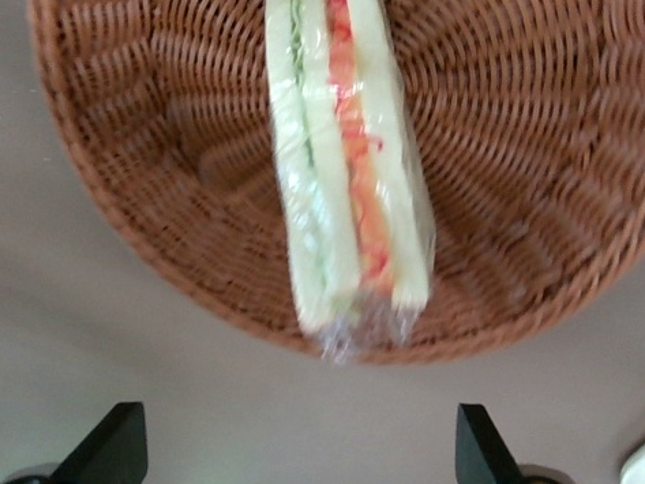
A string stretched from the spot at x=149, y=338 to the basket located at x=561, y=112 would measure 12.7 inches.
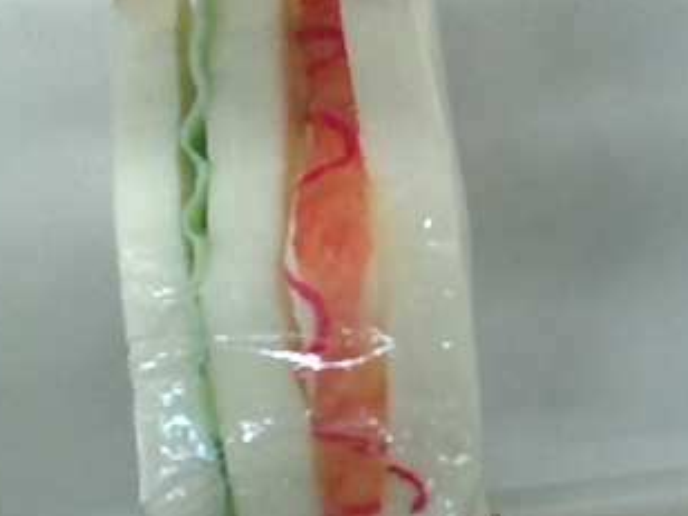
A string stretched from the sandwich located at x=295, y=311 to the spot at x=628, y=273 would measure 6.5 inches.
